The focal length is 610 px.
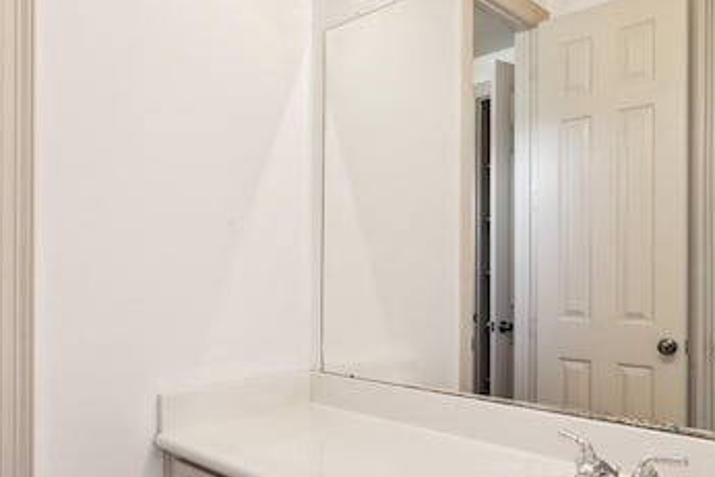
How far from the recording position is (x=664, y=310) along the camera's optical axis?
1.20 meters

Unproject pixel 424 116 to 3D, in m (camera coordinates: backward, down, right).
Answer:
(-1.59, -0.30, 0.16)

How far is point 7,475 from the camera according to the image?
1063 millimetres

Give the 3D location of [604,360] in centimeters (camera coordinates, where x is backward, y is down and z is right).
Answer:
(-127, 24, 47)

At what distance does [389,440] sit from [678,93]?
87cm

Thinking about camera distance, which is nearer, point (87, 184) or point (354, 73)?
point (87, 184)

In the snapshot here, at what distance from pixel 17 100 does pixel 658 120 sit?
47.2 inches

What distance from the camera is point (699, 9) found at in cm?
118

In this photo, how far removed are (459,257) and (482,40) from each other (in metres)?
0.49

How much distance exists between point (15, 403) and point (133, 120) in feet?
2.14

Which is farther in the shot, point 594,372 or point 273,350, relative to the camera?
point 273,350

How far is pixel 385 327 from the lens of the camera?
1597mm

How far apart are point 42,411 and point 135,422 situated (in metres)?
0.21

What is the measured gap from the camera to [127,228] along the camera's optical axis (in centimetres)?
128

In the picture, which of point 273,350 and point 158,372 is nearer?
point 158,372

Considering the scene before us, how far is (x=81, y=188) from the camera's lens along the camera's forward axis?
1210 millimetres

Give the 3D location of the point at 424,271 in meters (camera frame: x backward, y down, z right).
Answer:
(-1.57, 0.09, 0.16)

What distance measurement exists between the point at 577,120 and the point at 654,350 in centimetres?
46

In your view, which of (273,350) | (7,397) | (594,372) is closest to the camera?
(7,397)

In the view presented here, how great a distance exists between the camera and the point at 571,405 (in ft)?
4.21

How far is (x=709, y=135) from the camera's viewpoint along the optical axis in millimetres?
1153

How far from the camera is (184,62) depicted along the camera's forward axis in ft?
4.67

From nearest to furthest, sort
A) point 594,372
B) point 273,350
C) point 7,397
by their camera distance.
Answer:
point 7,397
point 594,372
point 273,350
